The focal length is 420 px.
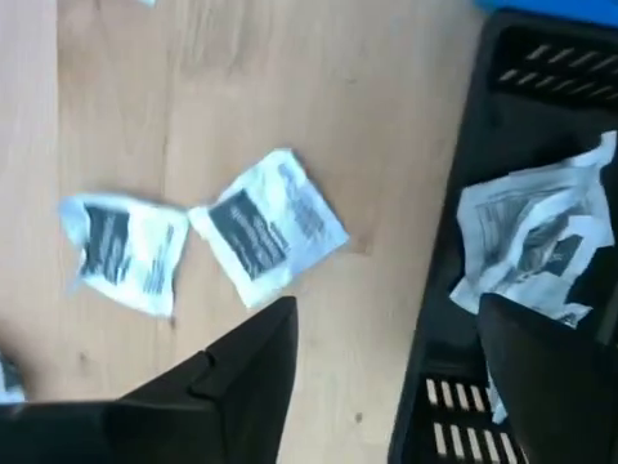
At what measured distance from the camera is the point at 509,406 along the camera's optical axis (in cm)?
8.6

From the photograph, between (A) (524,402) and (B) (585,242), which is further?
(B) (585,242)

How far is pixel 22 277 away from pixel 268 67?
0.488ft

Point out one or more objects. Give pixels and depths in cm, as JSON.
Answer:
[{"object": "black bin", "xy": [511, 77], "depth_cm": 14.4}]

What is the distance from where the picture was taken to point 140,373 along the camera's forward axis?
21.0 centimetres

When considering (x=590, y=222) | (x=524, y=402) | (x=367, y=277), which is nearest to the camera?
(x=524, y=402)

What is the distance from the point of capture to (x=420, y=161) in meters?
0.17

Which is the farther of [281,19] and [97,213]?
[97,213]

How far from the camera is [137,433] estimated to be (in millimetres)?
42

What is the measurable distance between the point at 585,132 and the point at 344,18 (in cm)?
10.4

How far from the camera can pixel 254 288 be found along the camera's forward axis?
188 mm

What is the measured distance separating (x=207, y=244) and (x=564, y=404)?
0.15 meters

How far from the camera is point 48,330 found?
20.9 cm

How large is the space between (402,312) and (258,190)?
8.3 cm

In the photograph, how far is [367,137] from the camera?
16.9 centimetres

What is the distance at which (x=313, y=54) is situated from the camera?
0.534ft

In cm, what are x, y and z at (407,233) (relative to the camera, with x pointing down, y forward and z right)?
(0.1, 17.6, 4.2)

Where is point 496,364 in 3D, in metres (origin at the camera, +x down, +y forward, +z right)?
(0.030, 0.091, 0.043)
